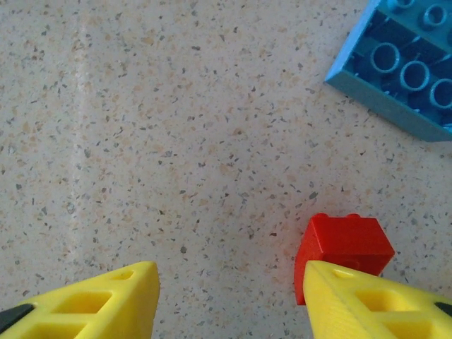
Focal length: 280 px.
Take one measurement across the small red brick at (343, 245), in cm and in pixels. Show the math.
Physical span: about 4.7 cm
Opposite edges: (295, 265), (383, 230)
Span in the image = sqrt((383 - 295)^2 + (265 - 230)^2) = 95 px
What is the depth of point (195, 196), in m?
0.145
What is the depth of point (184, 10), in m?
0.138
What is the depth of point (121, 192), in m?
0.143
